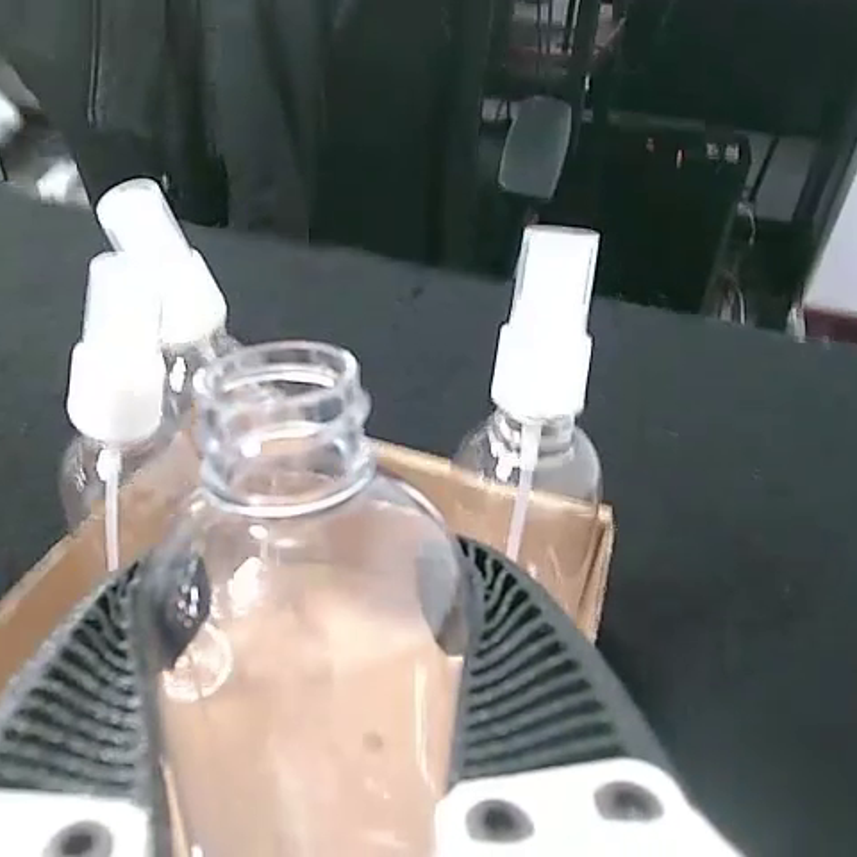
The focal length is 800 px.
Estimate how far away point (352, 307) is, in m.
0.41
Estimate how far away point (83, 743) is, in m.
0.09
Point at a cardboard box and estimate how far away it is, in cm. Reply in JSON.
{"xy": [566, 531], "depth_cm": 20.7}
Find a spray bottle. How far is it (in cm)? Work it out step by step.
Pixel: (115, 402)
Endpoints: (68, 407), (164, 415)
Apparent size = sqrt((164 - 68)^2 + (415 - 407)^2) = 96 px
Physical size ≈ 2.1 cm
Distance from the camera = focal length * physical size / apparent size = 800 * 2.1 / 96 = 17.5 cm
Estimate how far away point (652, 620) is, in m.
0.28
